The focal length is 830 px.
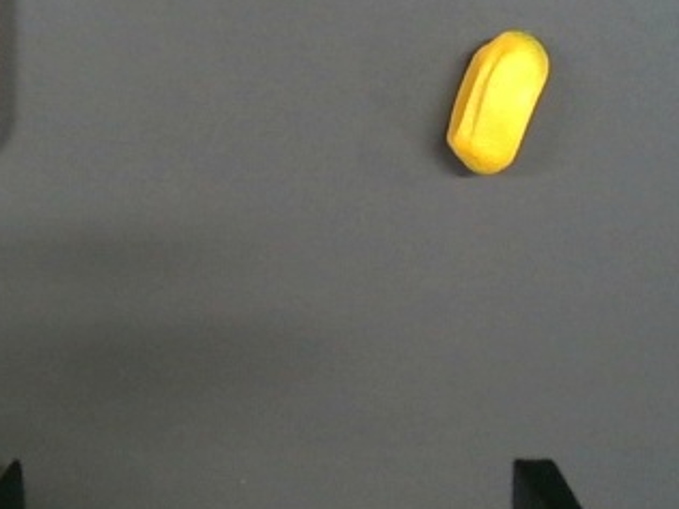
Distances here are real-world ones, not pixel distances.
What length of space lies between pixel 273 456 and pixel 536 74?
0.989 feet

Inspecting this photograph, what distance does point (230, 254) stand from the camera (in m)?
0.52

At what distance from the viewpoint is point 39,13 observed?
18.75 inches

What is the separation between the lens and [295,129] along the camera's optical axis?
1.644ft

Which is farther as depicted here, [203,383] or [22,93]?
[203,383]

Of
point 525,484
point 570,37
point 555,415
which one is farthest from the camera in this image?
point 555,415

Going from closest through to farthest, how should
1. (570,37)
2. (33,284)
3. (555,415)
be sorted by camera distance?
(570,37), (33,284), (555,415)

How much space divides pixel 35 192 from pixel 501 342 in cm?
31.1

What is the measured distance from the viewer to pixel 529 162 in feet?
1.68

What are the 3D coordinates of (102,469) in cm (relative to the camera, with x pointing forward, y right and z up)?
(56.6, -16.1, -14.5)

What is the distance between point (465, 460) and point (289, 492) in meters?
0.12

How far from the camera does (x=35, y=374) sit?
54.5cm

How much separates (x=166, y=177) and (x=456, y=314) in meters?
0.20

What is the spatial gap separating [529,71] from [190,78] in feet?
0.65

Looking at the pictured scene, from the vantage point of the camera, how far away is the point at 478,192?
20.30 inches

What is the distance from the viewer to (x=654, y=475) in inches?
22.75

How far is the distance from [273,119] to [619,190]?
0.717 feet

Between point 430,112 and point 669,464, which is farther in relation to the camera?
point 669,464

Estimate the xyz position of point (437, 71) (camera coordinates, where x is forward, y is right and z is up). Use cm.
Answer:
(49.3, 5.8, 11.0)

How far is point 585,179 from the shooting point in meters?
0.52

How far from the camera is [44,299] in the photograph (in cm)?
52.9

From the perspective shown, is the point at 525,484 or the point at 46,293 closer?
the point at 525,484

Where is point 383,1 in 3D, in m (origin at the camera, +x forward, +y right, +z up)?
(0.480, 0.026, 0.150)
